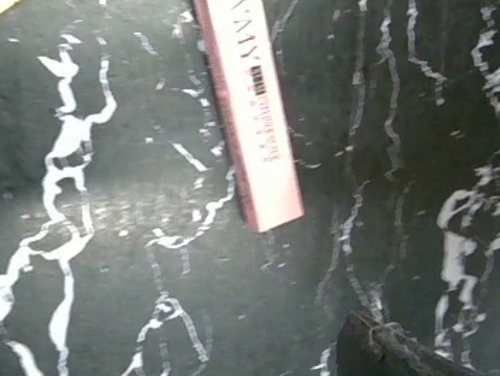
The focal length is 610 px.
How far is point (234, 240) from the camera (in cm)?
26.9
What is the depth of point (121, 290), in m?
0.26
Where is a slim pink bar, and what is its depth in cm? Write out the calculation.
Location: (230, 58)
Edges: (210, 69), (272, 54)
Span in the image = sqrt((272 - 210)**2 + (69 - 54)**2) = 64 px
Actual span ~ 2.4 cm
Depth = focal length * actual span / span in the image = 610 * 2.4 / 64 = 22.9 cm
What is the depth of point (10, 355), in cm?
25.9
